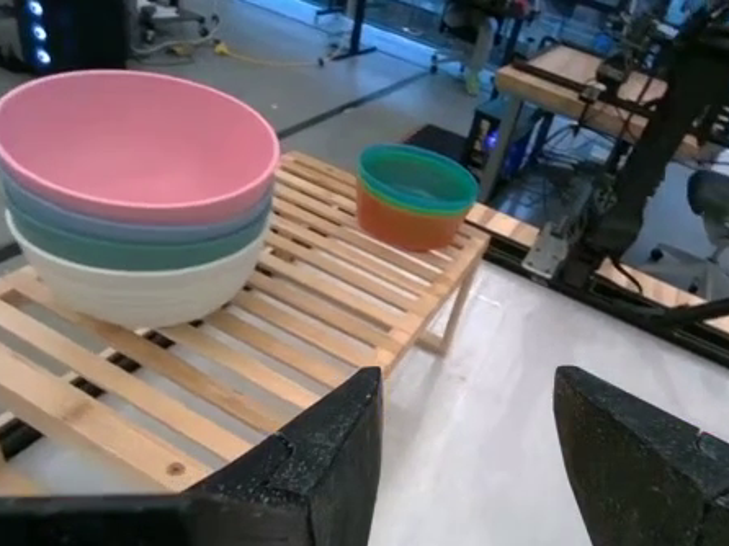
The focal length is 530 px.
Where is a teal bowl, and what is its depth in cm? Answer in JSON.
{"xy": [414, 179], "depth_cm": 54.4}
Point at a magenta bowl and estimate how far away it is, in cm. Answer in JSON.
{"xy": [134, 146], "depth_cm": 34.7}
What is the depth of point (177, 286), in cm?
29.8
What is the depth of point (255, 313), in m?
0.390
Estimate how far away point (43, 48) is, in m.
2.804
